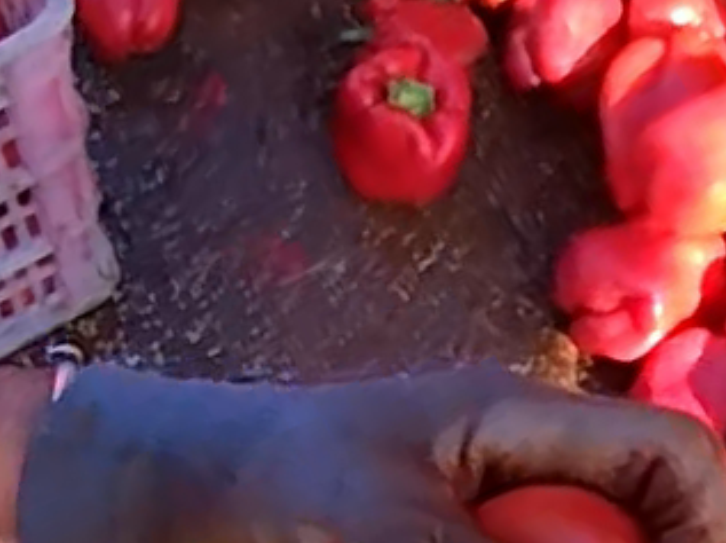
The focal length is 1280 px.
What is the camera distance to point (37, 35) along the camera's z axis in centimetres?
65.3

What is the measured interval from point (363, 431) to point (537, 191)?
707mm

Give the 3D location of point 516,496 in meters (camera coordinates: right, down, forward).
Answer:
(0.032, 0.047, 0.279)

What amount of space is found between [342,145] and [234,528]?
0.649m

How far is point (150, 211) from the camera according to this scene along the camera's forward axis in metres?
0.954

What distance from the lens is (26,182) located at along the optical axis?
29.44 inches

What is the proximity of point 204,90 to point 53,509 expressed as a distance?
736mm

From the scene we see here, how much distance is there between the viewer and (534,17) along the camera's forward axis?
0.969 m

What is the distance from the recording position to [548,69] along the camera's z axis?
951mm

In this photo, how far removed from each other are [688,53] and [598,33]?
74mm

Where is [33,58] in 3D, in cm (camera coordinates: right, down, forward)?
(-17.5, -11.3, 66.0)

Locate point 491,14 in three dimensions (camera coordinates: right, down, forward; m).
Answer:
(0.100, -0.202, 1.012)

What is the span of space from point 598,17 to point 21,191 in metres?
0.450

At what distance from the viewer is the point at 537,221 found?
96.3cm

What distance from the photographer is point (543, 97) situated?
3.265ft

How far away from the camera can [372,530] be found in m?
0.257

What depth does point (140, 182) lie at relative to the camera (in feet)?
3.166
